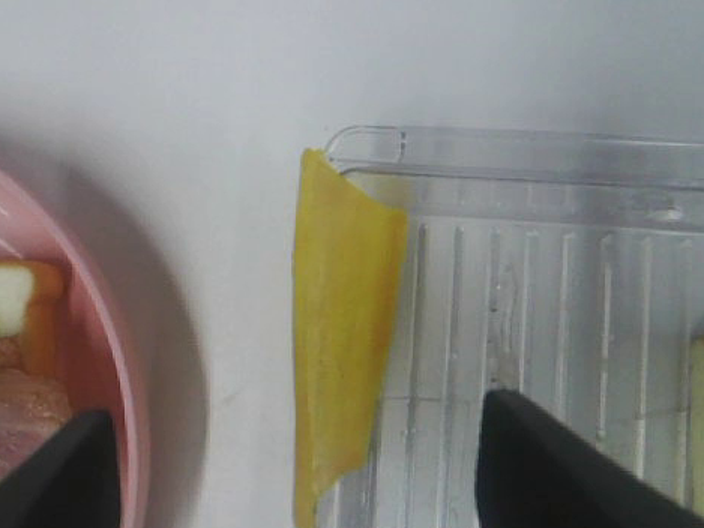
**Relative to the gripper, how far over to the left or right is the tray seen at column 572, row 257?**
88 mm right.

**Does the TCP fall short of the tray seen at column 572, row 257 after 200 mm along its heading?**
No

